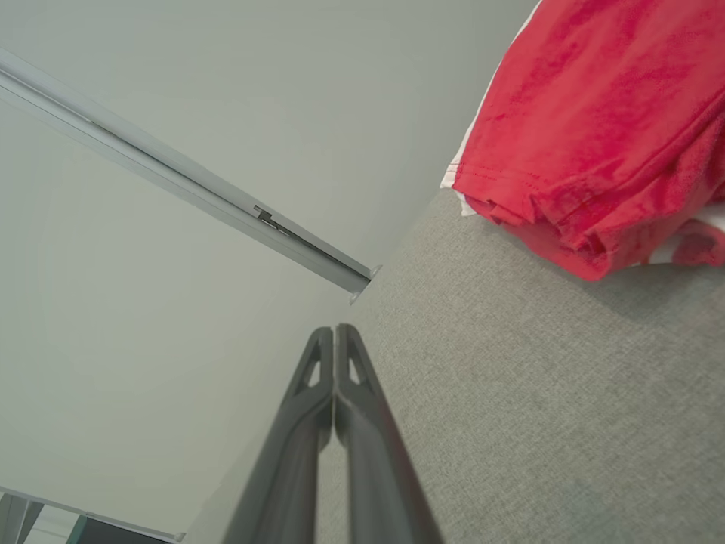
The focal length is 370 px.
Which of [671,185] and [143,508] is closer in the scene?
[671,185]

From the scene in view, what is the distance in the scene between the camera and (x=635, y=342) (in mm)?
160

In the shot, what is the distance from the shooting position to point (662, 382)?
0.143 meters

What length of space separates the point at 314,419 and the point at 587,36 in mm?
231

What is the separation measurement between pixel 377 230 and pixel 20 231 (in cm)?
68.7

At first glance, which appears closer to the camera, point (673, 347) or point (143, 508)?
point (673, 347)

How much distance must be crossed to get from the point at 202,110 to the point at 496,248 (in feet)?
1.865

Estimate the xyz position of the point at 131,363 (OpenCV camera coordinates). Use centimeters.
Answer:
(-52.2, 20.4, 77.8)

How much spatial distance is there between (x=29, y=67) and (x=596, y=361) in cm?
81.8

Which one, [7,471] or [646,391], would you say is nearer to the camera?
[646,391]

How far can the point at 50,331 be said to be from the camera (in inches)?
28.51

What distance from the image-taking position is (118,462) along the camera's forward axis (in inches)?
34.35

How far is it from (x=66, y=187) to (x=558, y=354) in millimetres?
799

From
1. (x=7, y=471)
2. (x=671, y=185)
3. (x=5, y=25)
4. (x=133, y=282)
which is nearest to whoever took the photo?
(x=671, y=185)

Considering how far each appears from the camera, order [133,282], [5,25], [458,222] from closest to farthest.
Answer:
[458,222] → [5,25] → [133,282]

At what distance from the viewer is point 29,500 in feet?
2.832

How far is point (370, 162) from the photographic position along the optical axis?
0.698 metres

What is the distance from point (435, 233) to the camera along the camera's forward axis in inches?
15.06

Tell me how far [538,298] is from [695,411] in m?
0.093

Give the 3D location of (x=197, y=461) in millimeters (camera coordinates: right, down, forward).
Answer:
(-435, 499, 906)

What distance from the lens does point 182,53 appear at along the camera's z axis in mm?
591

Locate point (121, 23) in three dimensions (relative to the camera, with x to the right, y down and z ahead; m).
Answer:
(-0.371, -0.384, 0.558)

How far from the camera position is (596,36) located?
0.196 meters
